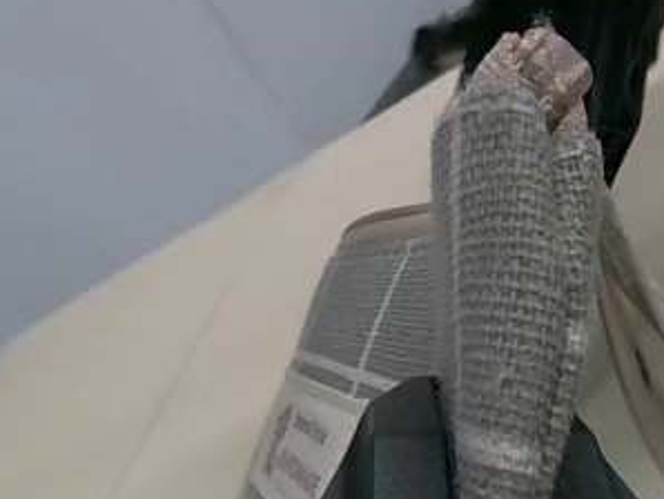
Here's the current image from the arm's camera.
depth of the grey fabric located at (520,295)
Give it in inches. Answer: The grey fabric located at (520,295) sits about 2.7 inches away.
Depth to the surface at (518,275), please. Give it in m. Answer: 0.070 meters, roughly.
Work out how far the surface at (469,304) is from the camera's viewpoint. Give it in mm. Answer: Close to 72 millimeters.
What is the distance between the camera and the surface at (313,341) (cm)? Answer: The depth is 19.3 centimeters.
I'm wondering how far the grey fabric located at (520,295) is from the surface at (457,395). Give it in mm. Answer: About 9 millimeters apart.
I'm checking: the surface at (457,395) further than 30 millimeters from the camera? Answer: Yep.
